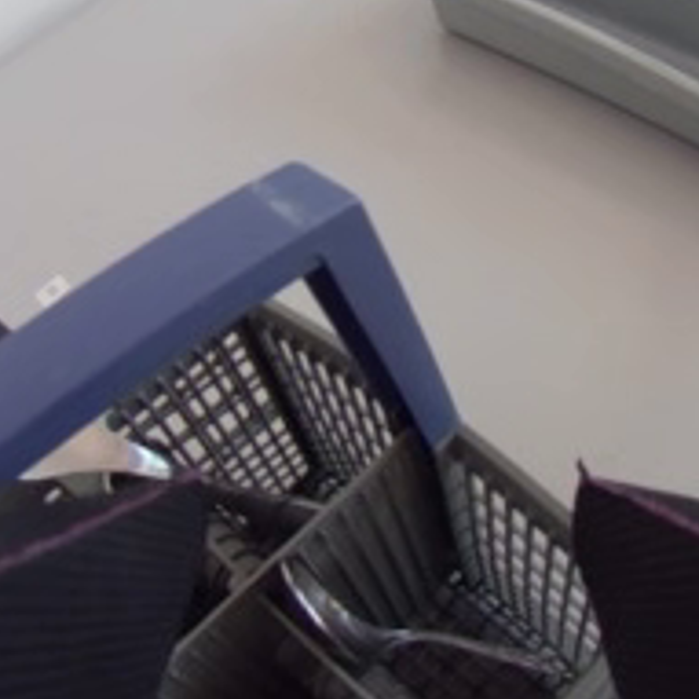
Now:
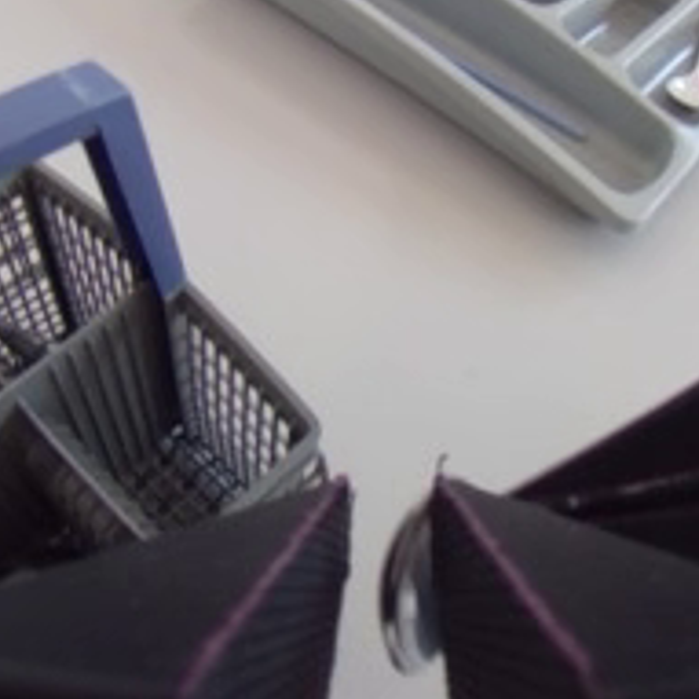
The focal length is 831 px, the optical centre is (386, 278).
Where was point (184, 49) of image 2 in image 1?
[428, 123]
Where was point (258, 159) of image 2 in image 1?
[532, 240]
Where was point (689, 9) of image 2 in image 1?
out of view
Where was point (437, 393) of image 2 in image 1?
out of view
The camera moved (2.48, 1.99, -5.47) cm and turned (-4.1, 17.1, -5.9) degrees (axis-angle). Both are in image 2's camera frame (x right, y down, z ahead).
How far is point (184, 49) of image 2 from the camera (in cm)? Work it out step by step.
In image 1: (428, 123)
Lens distortion: too large to triangulate
Depth ~ 48.9 cm
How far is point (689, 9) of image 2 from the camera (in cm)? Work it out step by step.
In image 1: out of view, so can't triangulate
Depth ~ 51.9 cm
